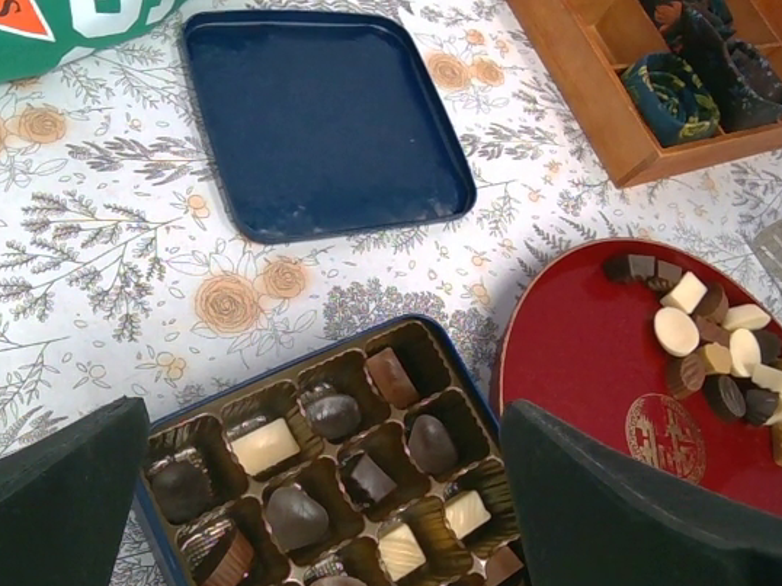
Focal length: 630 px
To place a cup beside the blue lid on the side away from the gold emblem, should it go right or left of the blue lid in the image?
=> left
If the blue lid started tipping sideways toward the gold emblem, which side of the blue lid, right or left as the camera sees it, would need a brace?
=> right
